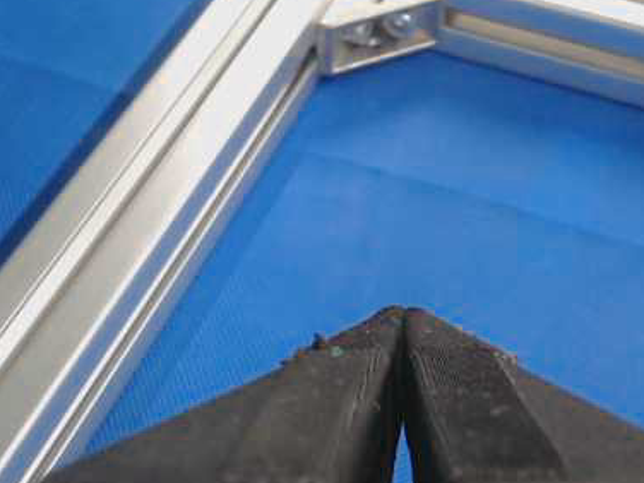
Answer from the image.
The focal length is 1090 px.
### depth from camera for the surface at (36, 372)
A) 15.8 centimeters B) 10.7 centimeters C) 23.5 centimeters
C) 23.5 centimeters

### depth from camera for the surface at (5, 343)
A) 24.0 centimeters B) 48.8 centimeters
A) 24.0 centimeters

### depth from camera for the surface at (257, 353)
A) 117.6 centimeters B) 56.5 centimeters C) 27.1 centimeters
C) 27.1 centimeters

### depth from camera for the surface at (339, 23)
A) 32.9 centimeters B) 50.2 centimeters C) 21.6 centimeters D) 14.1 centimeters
A) 32.9 centimeters

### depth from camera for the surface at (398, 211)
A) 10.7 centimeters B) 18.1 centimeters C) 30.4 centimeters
C) 30.4 centimeters

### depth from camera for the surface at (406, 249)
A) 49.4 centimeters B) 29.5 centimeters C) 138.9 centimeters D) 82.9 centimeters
B) 29.5 centimeters

